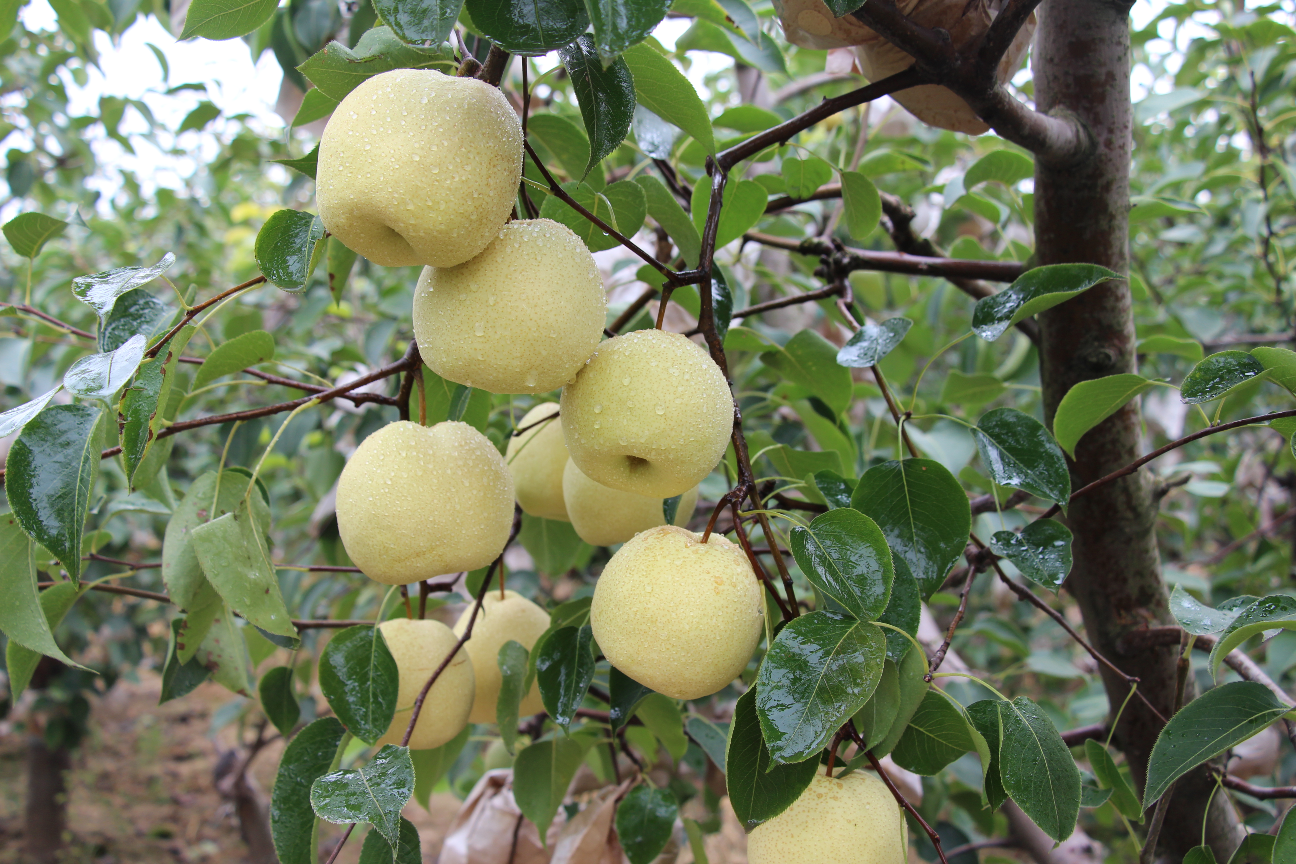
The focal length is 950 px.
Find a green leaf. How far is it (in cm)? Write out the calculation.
Position in the image: (370, 61)
Endpoints: (301, 71), (449, 49)
Span in the image = sqrt((449 - 301)**2 + (71 - 49)**2) = 150 px
True span ~ 6.7 cm
Distance from the camera = focal length * true span / span in the image = 950 * 6.7 / 150 = 42.4 cm
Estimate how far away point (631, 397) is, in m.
0.417
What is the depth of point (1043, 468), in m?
0.503
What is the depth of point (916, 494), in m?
0.496
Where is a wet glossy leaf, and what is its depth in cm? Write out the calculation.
Position in the image: (1034, 295)
Endpoints: (972, 324), (1104, 267)
Span in the image = sqrt((1104 - 972)**2 + (324 - 267)**2) = 144 px
True span ~ 7.6 cm
Distance from the camera = focal length * true span / span in the image = 950 * 7.6 / 144 = 50.1 cm
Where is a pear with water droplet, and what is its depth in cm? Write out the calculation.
Position in the image: (419, 167)
Endpoints: (323, 219), (515, 115)
Span in the image = sqrt((515 - 323)**2 + (219 - 115)**2) = 218 px
True span ~ 8.8 cm
Distance from the camera = focal length * true span / span in the image = 950 * 8.8 / 218 = 38.3 cm
